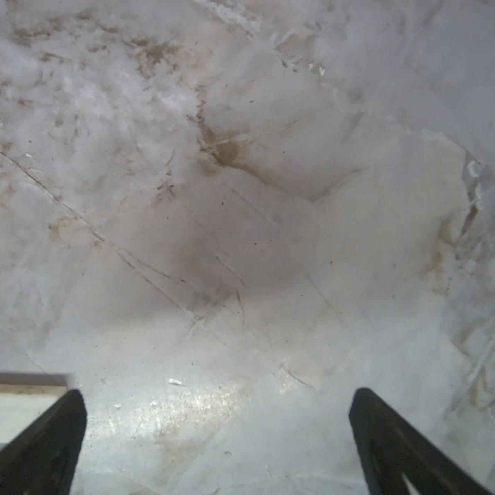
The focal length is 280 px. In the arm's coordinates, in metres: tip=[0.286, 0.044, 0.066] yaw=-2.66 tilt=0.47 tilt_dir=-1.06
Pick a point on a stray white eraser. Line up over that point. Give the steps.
Stray white eraser: pixel (10, 411)
Spot straight below the gripper: (223, 349)
Gap right in the picture ≈ -0.105 m
Gap up in the picture ≈ -0.026 m
Picture right, in the arm's axes = (cos(yaw), sin(yaw)) = (cos(-2.66), sin(-2.66)) = (-0.886, -0.463)
Picture up, in the arm's axes = (-sin(yaw), cos(yaw)) = (0.463, -0.886)
Move = gap right × picture right + gap up × picture up = -0.105 × (-0.886, -0.463) + (-0.026) × (0.463, -0.886) = (0.081, 0.072) m
Target = tip + move = (0.286, 0.044) + (0.081, 0.072) = (0.367, 0.116) m
Distance to move = √(0.081² + 0.072²) = 0.108 m
Lined up already (within 0.02 m)? 0.108 ≥ 0.02, so no
